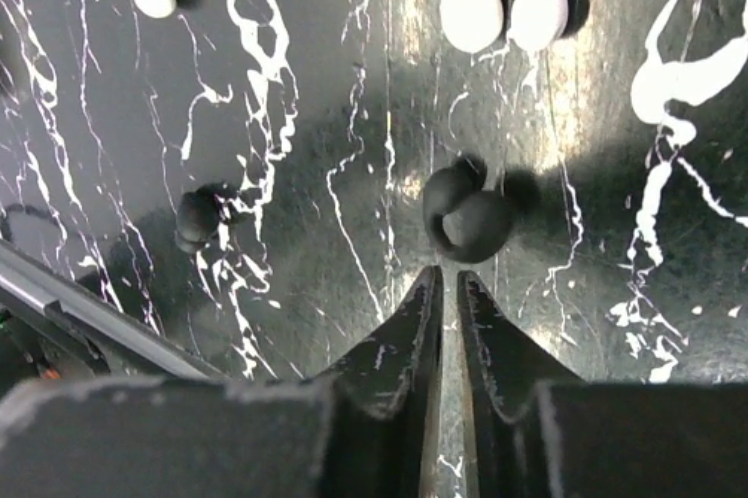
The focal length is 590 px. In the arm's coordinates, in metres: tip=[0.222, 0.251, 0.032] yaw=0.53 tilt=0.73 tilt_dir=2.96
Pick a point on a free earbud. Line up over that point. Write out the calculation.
Free earbud: pixel (470, 9)
Going straight down, the gripper lands at: (491, 248)
Error right in the image ≈ 0.001 m
Error up in the image ≈ 0.065 m
Image right, in the arm's axes = (cos(yaw), sin(yaw)) = (cos(0.53), sin(0.53)) = (0.863, 0.506)
Image up, in the arm's axes = (-sin(yaw), cos(yaw)) = (-0.506, 0.863)
Move = error right · image right + error up · image up = 0.001 · (0.863, 0.506) + 0.065 · (-0.506, 0.863) = (-0.032, 0.057) m
Goal = tip + move = (0.222, 0.251) + (-0.032, 0.057) = (0.190, 0.308) m
Length of the move = √((-0.032)² + 0.057²) = 0.065 m
Lined up already (within 0.02 m)? 0.065 ≥ 0.02, so no
